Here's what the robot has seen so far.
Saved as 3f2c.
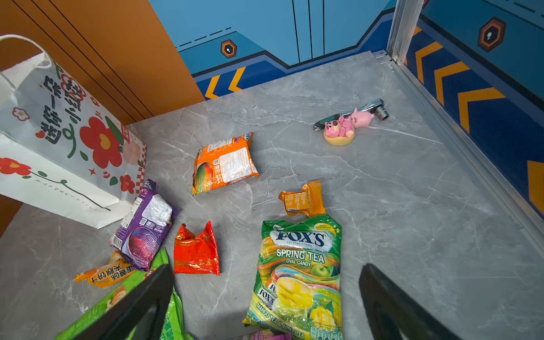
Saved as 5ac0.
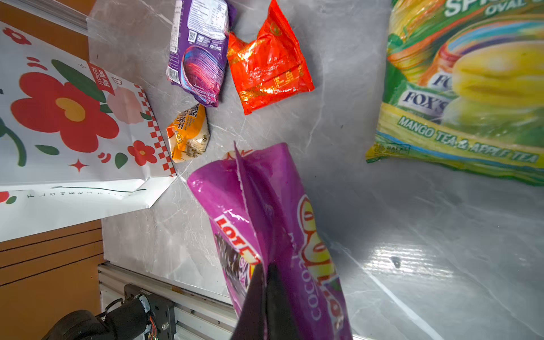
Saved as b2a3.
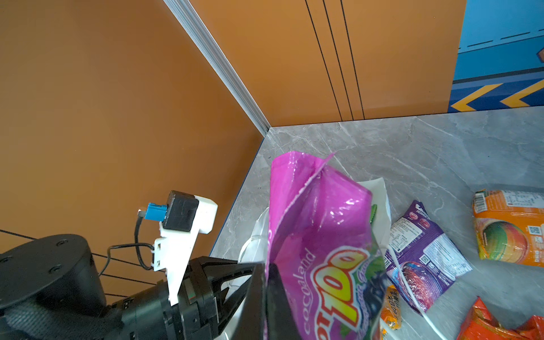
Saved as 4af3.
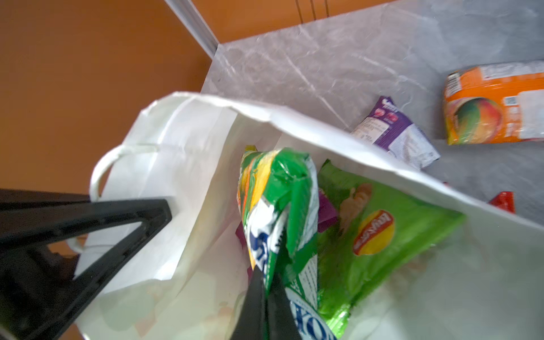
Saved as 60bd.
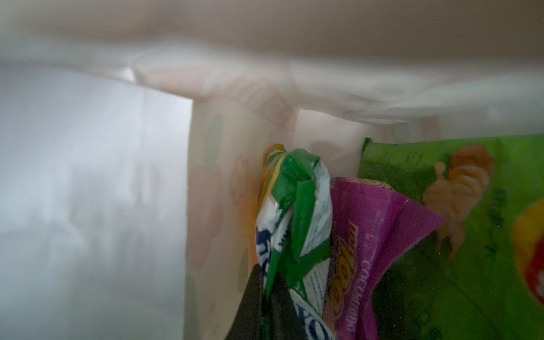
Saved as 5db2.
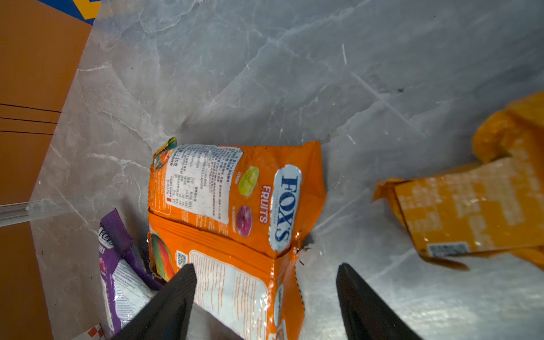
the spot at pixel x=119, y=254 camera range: 8 inches
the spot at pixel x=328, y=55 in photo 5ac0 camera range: 7 inches
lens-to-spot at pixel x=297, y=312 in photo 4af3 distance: 3 inches
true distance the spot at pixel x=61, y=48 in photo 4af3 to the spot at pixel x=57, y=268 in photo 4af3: 20 inches
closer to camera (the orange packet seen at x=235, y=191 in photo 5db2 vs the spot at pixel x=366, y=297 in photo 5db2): the spot at pixel x=366, y=297 in photo 5db2
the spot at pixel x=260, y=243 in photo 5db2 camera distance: 4 inches
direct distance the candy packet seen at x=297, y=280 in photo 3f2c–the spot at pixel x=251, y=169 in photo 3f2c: 8 inches
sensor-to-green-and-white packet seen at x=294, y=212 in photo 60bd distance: 3 inches
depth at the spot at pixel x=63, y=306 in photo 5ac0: 20 inches
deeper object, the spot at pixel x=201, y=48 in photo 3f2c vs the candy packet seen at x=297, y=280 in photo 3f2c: the spot at pixel x=201, y=48 in photo 3f2c
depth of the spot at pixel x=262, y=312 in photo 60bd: 3 inches
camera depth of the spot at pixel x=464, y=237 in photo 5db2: 3 inches
